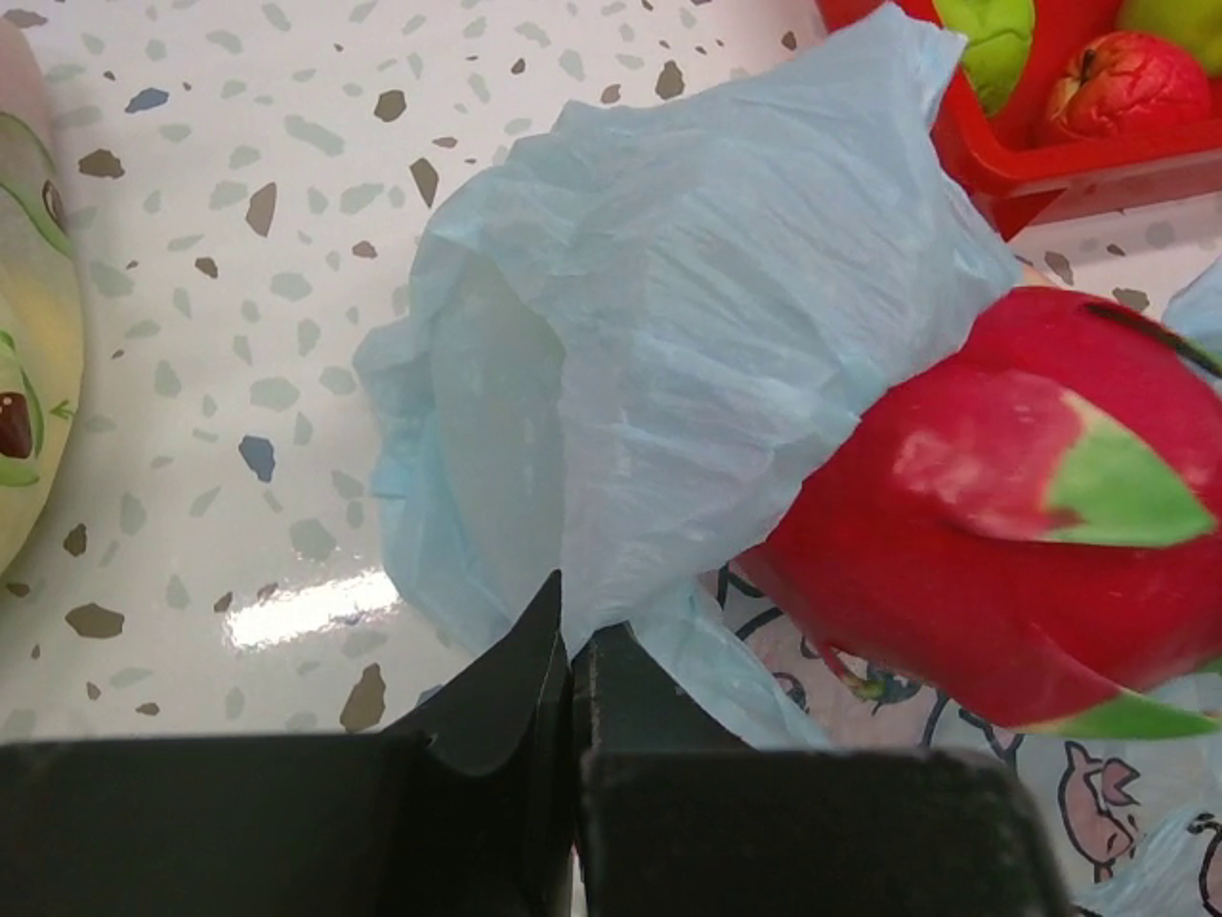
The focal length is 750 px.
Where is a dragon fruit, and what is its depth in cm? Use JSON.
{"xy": [1007, 543], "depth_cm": 12.6}
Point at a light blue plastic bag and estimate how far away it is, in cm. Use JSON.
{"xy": [669, 304], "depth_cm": 11.6}
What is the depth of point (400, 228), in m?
0.34
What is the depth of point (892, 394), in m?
0.14
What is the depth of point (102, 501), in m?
0.29
